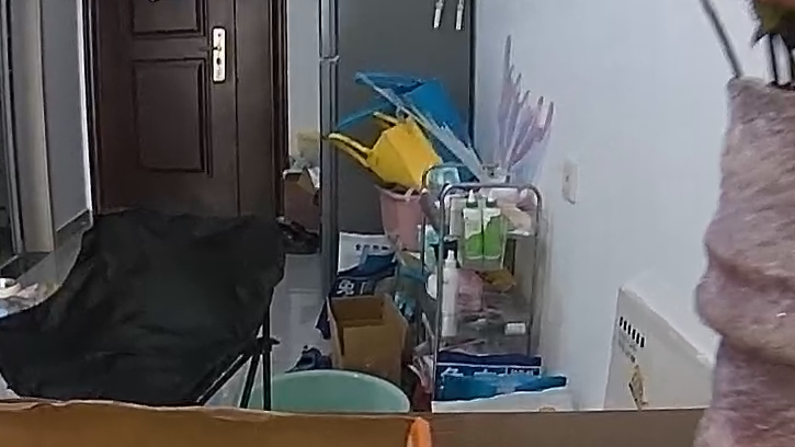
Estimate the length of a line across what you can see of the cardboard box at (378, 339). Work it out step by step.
True span ≈ 19.9 cm
Edge pixels: (334, 343), (405, 337)
Apparent span = √((405 − 334)² + (343 − 337)²) = 71 px
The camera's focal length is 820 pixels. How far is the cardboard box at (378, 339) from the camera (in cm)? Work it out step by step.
Depth = focal length × true span ÷ apparent span = 820 × 19.9 ÷ 71 = 229.8 cm
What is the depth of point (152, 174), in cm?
472.8
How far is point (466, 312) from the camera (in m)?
2.01
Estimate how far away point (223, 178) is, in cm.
471.9
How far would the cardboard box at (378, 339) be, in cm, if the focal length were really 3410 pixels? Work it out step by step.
Depth = focal length × true span ÷ apparent span = 3410 × 19.9 ÷ 71 = 955.8 cm
